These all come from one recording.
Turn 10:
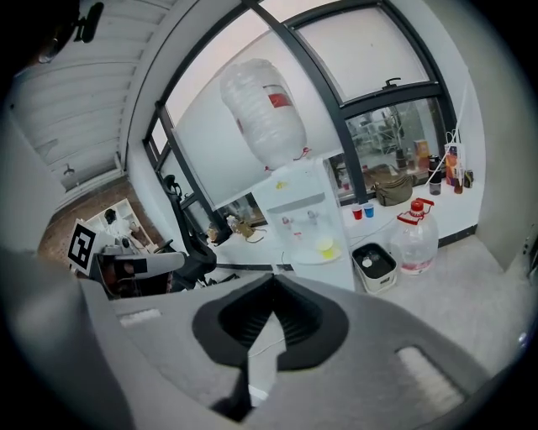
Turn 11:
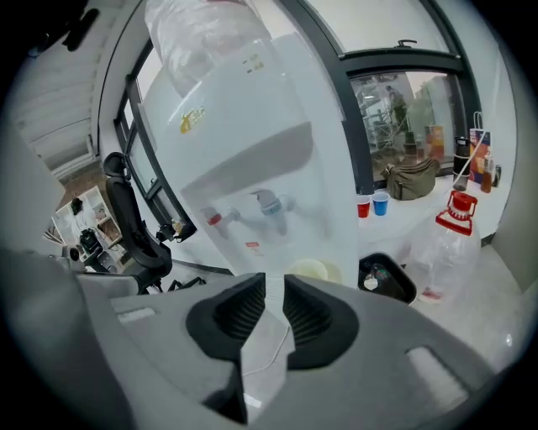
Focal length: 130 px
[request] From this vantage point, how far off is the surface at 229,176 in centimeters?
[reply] 18 cm
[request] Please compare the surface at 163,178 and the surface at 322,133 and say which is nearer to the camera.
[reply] the surface at 322,133
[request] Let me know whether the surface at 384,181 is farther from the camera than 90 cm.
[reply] no
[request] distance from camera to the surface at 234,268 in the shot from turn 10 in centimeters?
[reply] 152 cm
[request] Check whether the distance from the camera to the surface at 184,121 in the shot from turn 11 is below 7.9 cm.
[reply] no
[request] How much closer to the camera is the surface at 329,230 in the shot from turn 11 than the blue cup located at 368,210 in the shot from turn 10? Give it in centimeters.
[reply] 51 cm
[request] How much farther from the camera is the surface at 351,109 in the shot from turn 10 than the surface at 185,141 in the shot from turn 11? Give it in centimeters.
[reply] 47 cm
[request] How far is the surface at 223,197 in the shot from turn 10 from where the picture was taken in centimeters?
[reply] 150 cm
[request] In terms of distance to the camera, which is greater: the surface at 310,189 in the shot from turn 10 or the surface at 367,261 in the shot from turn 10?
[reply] the surface at 367,261 in the shot from turn 10
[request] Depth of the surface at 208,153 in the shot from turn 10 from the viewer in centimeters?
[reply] 128 cm
